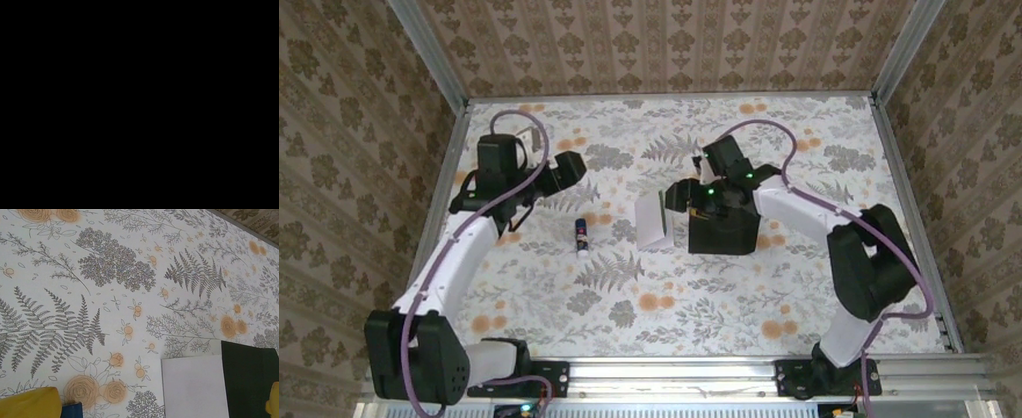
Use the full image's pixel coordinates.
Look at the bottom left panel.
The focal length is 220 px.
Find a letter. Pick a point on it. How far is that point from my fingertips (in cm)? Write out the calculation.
Where the fingertips would meet: at (163, 395), depth ~ 9.4 cm
Letter: at (197, 402), depth ~ 30.3 cm
Ahead = object depth - fingertip depth = 30.3 - 9.4 = 20.9 cm
Right of the fingertips ~ 5.1 cm
Down from the fingertips ~ 8.7 cm
Straight-line distance = sqrt(ahead**2 + right**2 + down**2) = sqrt(20.9**2 + 5.1**2 + 8.7**2) = 23.2 cm
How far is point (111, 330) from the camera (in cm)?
29.4
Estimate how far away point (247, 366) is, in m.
0.424
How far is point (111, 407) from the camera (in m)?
0.267
